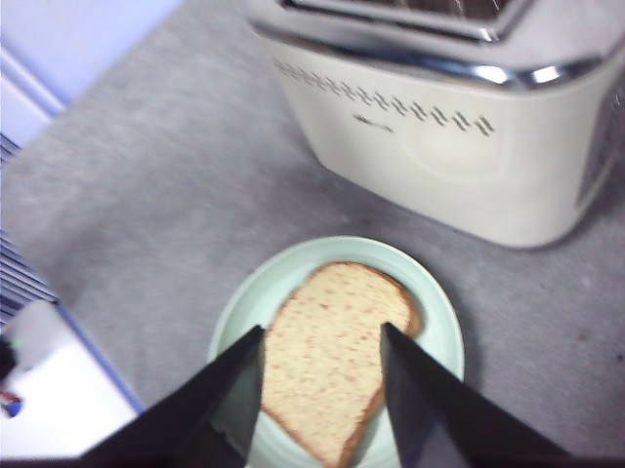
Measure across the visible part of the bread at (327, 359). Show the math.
True size ≈ 13.9 cm
Edges: (289, 434), (374, 270)
Size in the image = √((374 - 289)² + (434 - 270)²) = 185 px
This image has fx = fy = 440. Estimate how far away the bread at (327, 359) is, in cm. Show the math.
Depth = focal length · true size / size in the image = 440 · 13.9 / 185 = 33.1 cm
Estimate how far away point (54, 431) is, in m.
0.405
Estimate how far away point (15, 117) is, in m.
1.168
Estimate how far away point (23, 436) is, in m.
0.413
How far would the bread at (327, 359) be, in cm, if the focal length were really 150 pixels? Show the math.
Depth = focal length · true size / size in the image = 150 · 13.9 / 185 = 11.3 cm
